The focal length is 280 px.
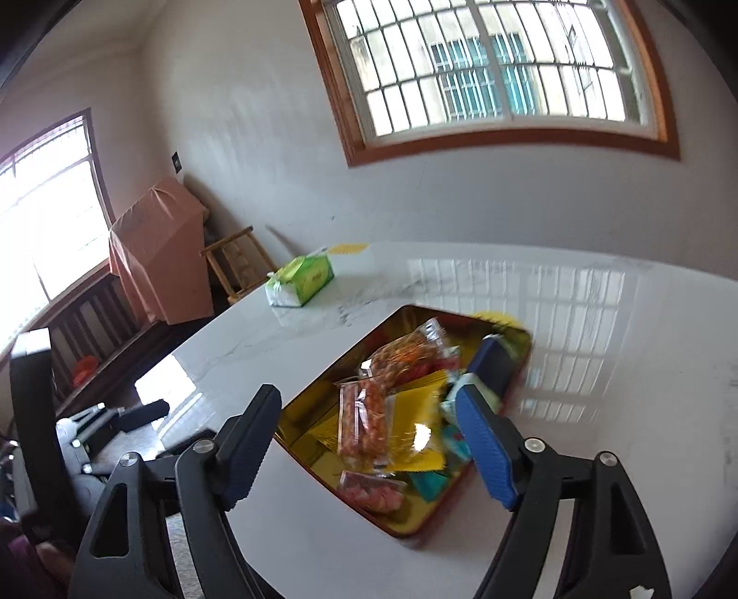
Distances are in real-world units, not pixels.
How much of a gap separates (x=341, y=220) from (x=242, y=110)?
3.324 feet

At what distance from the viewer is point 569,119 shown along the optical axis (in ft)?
2.33

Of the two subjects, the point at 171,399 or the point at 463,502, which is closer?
the point at 463,502

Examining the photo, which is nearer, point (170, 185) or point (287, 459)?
point (287, 459)

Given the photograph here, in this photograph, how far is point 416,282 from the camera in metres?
0.52

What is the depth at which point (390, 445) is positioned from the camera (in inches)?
8.59

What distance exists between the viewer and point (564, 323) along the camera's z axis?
323 mm

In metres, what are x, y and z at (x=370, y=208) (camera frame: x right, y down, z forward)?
(0.015, -0.514, 1.328)

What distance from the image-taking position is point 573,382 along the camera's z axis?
0.24 metres

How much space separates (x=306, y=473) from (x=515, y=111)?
137.9 cm

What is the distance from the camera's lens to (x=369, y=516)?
15.5 cm

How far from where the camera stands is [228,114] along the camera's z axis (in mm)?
1366

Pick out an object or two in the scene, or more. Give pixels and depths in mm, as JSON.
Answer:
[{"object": "yellow packet", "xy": [415, 415], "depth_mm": 227}, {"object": "orange twist-snack packet", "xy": [364, 424], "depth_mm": 227}]

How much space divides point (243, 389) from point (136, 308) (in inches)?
88.25

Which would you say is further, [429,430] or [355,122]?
[355,122]

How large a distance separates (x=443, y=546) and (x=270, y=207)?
72.92 inches

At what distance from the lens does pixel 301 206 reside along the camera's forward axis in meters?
1.53

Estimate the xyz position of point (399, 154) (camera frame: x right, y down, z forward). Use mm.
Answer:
(138, -697, 1098)
